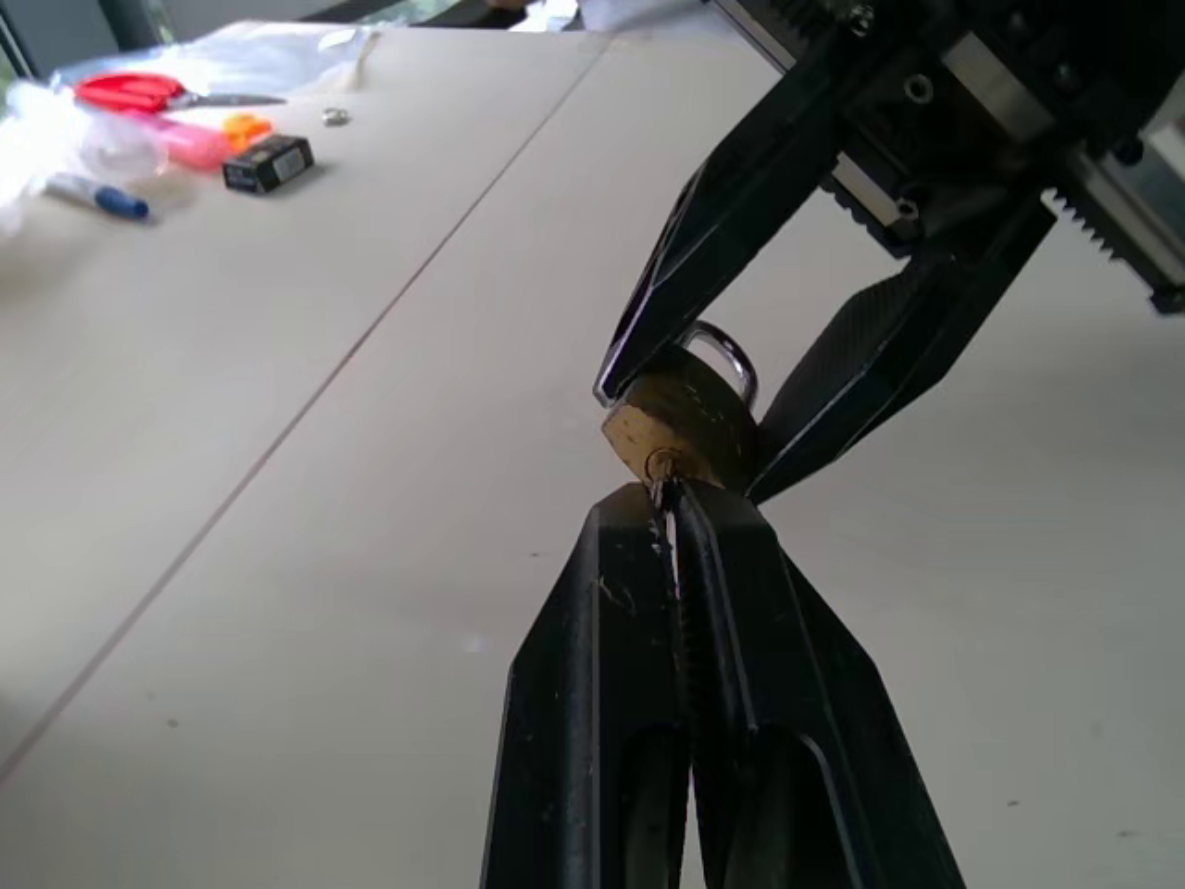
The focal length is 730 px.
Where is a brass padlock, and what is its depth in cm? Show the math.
Position in the image: (680, 425)
Endpoints: (646, 370), (750, 475)
Span in the image = √((750 − 646)² + (475 − 370)²) = 148 px
Actual span ≈ 2.3 cm
Depth = focal length × actual span / span in the image = 730 × 2.3 / 148 = 11.3 cm
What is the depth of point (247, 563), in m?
0.220
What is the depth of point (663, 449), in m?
0.108
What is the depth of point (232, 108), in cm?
51.4
